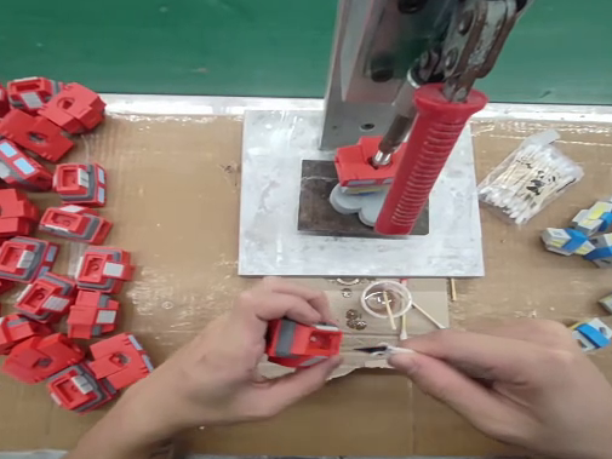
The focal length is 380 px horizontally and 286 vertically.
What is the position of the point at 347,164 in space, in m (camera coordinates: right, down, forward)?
(0.026, -0.052, 0.249)

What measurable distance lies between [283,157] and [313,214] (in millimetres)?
84

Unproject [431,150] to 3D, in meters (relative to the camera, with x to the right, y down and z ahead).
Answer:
(0.048, -0.039, 0.155)

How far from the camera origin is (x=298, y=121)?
35.4cm

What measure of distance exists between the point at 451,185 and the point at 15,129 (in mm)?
360

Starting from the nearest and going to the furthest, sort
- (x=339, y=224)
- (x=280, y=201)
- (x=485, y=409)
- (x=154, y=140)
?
(x=485, y=409)
(x=339, y=224)
(x=280, y=201)
(x=154, y=140)

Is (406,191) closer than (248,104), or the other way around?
(406,191)

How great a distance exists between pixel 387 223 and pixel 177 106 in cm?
28.5

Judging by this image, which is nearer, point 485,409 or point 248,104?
point 485,409

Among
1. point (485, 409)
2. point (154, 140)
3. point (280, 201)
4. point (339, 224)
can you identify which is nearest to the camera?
point (485, 409)

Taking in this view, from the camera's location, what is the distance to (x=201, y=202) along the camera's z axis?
33.9cm

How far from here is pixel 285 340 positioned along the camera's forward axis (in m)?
0.182

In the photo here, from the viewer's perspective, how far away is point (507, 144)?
0.373 metres

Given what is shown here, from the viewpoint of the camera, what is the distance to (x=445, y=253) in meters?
0.314

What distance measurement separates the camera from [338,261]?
0.307 metres

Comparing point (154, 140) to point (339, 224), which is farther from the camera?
point (154, 140)

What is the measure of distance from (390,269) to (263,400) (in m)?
0.169

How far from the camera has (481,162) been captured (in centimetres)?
36.4

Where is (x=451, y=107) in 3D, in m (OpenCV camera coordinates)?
(0.050, -0.054, 0.143)

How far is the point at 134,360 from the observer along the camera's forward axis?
0.266 metres

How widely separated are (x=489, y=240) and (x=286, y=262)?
18.1 centimetres

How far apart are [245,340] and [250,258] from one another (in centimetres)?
14.4

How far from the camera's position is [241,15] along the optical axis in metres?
0.422
